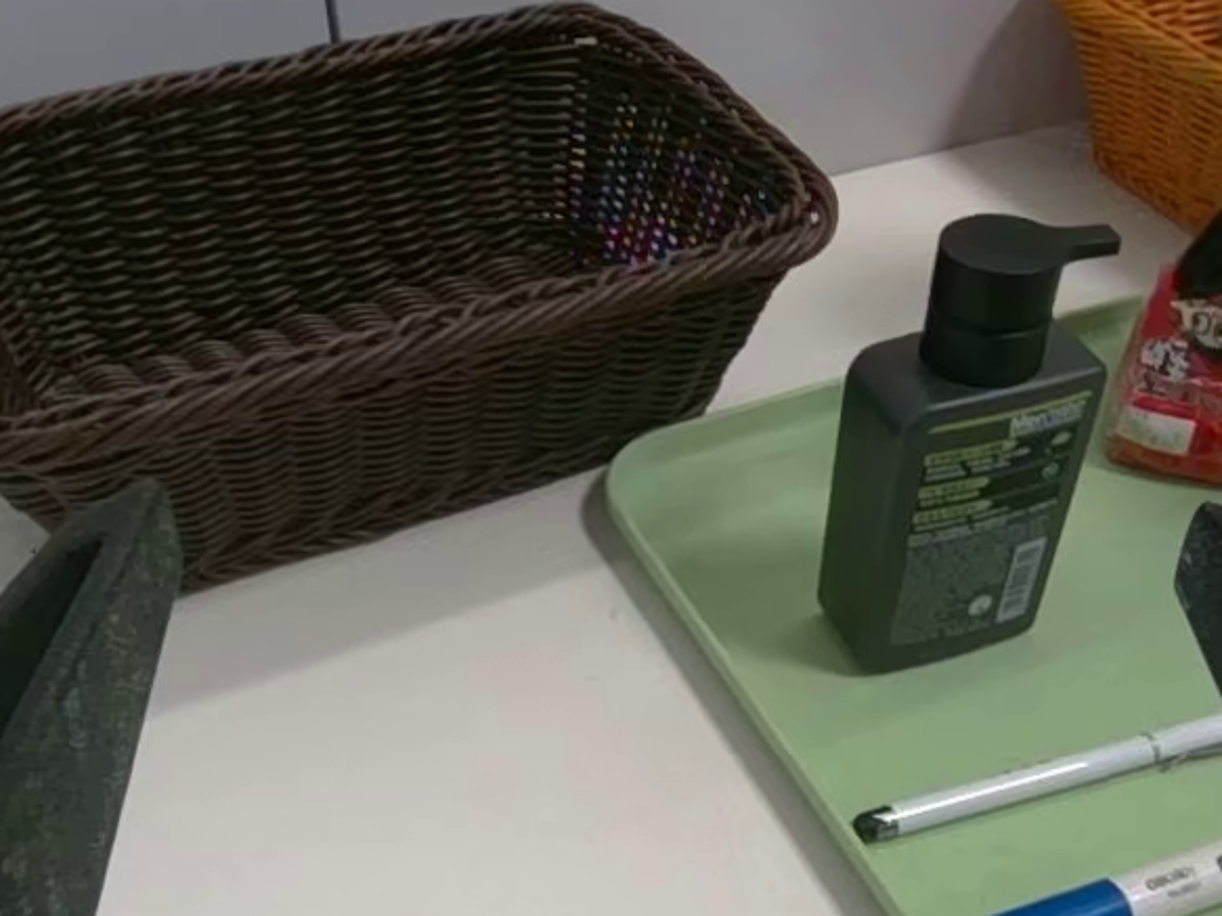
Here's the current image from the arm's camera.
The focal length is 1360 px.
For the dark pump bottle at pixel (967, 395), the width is 6.8 cm.
